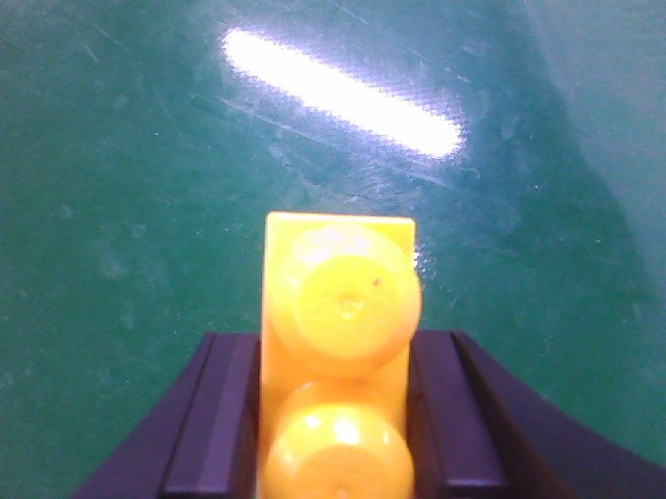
| straight-line distance the spot at pixel (x=171, y=374) to the spot at pixel (x=489, y=329) (inches) | 7.1 |
| camera depth of the spot at pixel (x=171, y=374) (inches) | 10.8 |
| distance between the yellow studded brick at (x=338, y=312) and the spot at pixel (x=169, y=345) (inches) | 8.4 |
| viewer distance to the spot at pixel (x=629, y=79) (inches) | 14.9 |
